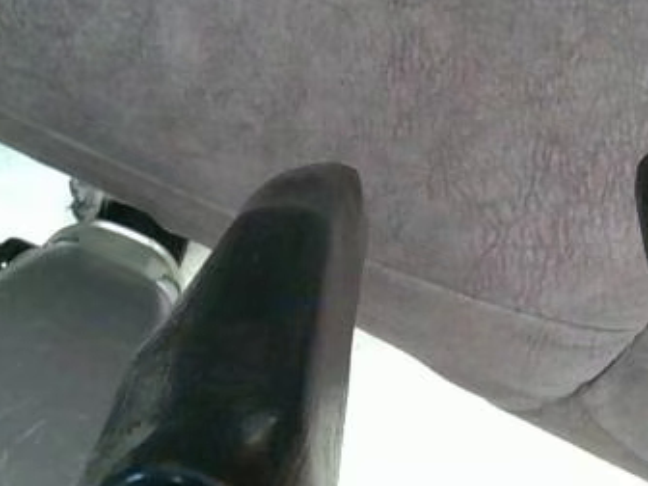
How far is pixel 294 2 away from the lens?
0.679ft

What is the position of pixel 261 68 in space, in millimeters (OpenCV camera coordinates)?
(-17, -49, 218)

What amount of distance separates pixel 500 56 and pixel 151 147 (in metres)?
0.110

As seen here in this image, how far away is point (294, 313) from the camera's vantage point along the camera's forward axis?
6.4 centimetres

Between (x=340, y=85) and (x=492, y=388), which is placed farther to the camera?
(x=492, y=388)

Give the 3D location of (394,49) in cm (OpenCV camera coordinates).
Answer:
(2.0, -5.4, 21.4)

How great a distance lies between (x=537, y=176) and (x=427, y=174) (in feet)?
0.112

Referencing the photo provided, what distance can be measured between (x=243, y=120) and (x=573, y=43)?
9.8cm

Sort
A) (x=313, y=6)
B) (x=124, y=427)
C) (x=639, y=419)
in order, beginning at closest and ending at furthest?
(x=124, y=427), (x=313, y=6), (x=639, y=419)

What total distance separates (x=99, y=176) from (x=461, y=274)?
0.125m

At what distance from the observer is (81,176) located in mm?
263

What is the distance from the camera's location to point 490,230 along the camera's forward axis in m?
0.249

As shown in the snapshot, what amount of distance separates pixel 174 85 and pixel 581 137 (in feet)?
0.398

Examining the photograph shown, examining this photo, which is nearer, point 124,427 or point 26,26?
point 124,427

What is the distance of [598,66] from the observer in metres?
0.219

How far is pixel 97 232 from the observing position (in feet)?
1.040

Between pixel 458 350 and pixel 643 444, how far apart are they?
0.090 metres

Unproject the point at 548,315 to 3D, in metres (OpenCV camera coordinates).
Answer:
(0.081, 0.026, 0.277)

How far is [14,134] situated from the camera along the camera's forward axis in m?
0.255

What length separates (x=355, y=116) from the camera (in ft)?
0.738

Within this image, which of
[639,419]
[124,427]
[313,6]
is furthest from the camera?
[639,419]

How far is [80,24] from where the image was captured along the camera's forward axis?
0.215 metres
